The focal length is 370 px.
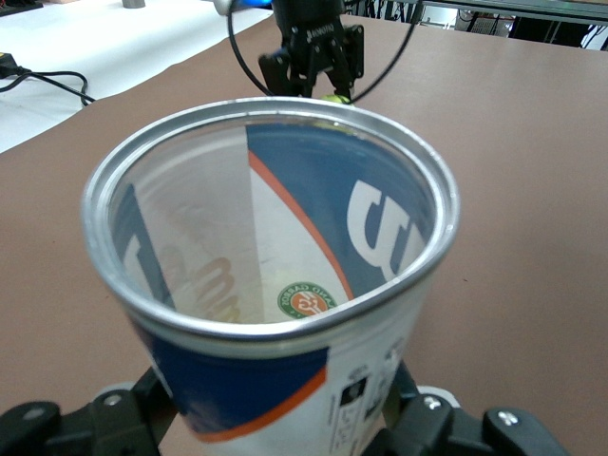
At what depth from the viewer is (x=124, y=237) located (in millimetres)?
113

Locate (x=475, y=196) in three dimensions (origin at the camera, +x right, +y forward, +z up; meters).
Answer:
(0.194, 0.422, 0.041)

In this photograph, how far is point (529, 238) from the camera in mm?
372

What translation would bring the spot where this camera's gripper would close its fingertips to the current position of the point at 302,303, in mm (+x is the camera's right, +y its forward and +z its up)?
(8, 18, 27)

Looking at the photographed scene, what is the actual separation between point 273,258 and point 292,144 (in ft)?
0.18

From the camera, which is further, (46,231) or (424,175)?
(46,231)

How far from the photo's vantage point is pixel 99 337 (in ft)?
0.90

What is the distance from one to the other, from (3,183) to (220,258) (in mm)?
390

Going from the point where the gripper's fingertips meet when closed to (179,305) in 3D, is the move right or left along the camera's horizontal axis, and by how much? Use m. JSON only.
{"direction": "left", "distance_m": 0.042}

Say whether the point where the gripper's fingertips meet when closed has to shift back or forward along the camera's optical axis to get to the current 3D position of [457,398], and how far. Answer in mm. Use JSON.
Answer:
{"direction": "forward", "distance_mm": 87}

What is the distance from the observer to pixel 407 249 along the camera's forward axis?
0.13 metres

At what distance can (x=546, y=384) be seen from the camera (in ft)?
0.85

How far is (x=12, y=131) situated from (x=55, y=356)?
38.8 cm

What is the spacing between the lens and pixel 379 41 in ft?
2.77

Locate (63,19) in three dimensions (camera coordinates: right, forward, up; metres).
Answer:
(-0.589, 0.883, 0.514)

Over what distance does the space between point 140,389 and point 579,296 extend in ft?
1.17

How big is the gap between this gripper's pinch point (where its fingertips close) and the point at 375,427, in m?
0.06

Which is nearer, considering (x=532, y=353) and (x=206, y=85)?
(x=532, y=353)

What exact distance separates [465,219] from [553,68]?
1.959 ft

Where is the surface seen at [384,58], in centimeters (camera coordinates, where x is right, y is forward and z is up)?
(16.1, 76.2, 36.1)

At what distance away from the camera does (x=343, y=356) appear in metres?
0.08

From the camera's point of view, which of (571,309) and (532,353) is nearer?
(532,353)

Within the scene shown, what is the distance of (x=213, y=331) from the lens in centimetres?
7.3

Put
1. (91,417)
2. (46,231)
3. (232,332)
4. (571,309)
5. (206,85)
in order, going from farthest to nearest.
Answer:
1. (206,85)
2. (46,231)
3. (571,309)
4. (91,417)
5. (232,332)

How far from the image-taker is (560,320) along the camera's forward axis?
301 millimetres

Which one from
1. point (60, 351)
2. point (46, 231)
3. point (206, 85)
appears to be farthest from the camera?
point (206, 85)

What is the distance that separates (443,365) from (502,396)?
0.04 metres
